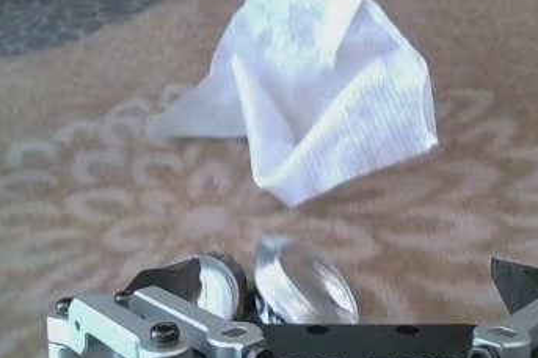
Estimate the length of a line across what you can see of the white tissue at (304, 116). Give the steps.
Physical size ≈ 13.0 cm
Edges: (256, 183), (382, 9)
Size in the image = sqrt((382 - 256)^2 + (183 - 9)^2) = 215 px
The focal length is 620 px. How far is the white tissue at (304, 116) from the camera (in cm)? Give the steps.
Depth = focal length * physical size / size in the image = 620 * 13.0 / 215 = 37.5 cm
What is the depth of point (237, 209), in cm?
38.1
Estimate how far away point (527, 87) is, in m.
0.458
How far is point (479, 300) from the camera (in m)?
0.288
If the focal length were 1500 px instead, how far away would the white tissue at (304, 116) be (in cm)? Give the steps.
Depth = focal length * physical size / size in the image = 1500 * 13.0 / 215 = 90.7 cm
